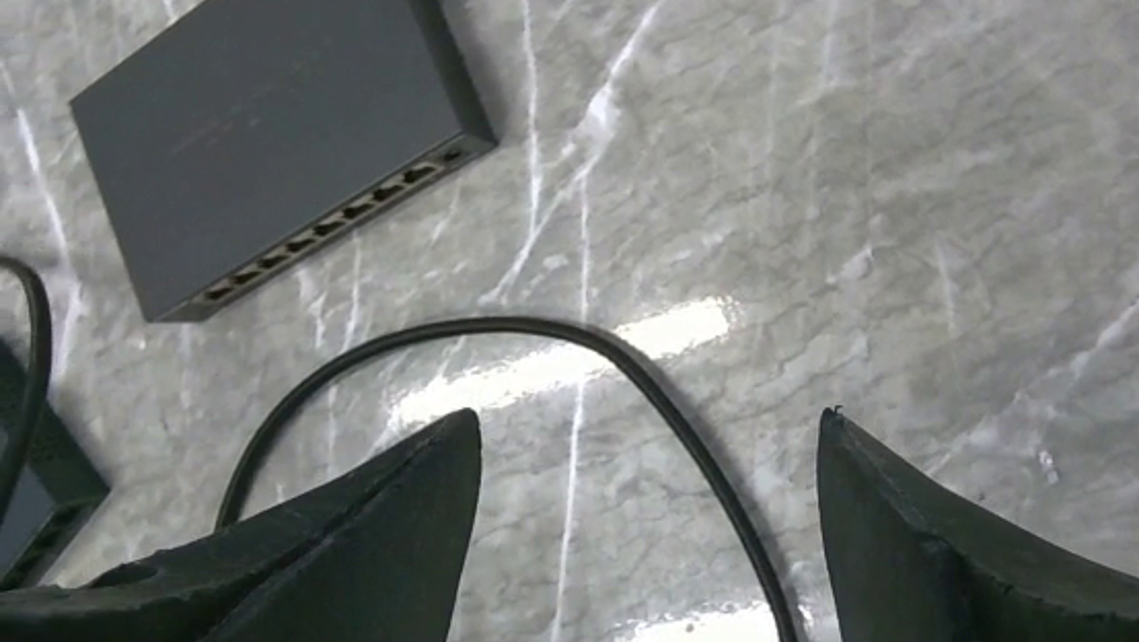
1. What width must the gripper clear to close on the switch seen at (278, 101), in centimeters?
10.3 cm
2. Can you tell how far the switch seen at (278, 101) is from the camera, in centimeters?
29.6 cm
